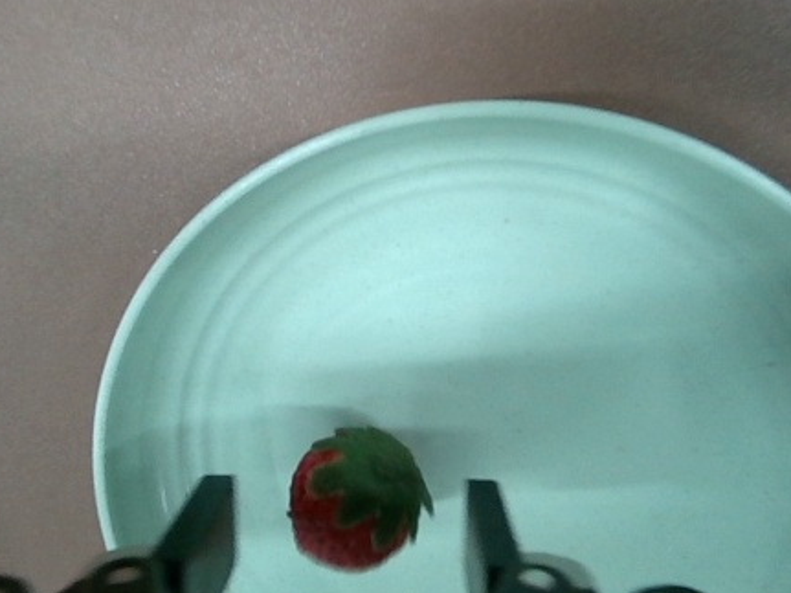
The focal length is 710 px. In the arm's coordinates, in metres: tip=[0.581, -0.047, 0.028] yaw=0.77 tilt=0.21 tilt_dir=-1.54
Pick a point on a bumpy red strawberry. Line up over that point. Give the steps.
Bumpy red strawberry: pixel (356, 489)
Going straight down, the gripper lands at: (357, 514)
Gap right in the picture ≈ 0.000 m
Gap up in the picture ≈ 0.006 m
Picture right, in the arm's axes = (cos(yaw), sin(yaw)) = (cos(0.77), sin(0.77)) = (0.718, 0.696)
Picture up, in the arm's axes = (-sin(yaw), cos(yaw)) = (-0.696, 0.718)
Move = gap right · picture right + gap up · picture up = 0.000 · (0.718, 0.696) + 0.006 · (-0.696, 0.718) = (-0.004, 0.004) m
New position = tip + move = (0.581, -0.047) + (-0.004, 0.004) = (0.577, -0.043) m
Distance to move = √((-0.004)² + 0.004²) = 0.006 m
Lined up before the move (within 0.02 m)? 0.006 < 0.02, so yes
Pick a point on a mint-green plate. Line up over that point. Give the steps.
Mint-green plate: pixel (593, 314)
Going straight down, the gripper lands at: (357, 514)
Gap right in the picture ≈ 0.057 m
Gap up in the picture ≈ 0.046 m
Picture right, in the arm's axes = (cos(yaw), sin(yaw)) = (cos(0.77), sin(0.77)) = (0.718, 0.696)
Picture up, in the arm's axes = (-sin(yaw), cos(yaw)) = (-0.696, 0.718)
Move = gap right · picture right + gap up · picture up = 0.057 · (0.718, 0.696) + 0.046 · (-0.696, 0.718) = (0.009, 0.073) m
New position = tip + move = (0.581, -0.047) + (0.009, 0.073) = (0.590, 0.026) m
Distance to move = √(0.009² + 0.073²) = 0.074 m
Lined up before the move (within 0.02 m)? 0.074 ≥ 0.02, so no
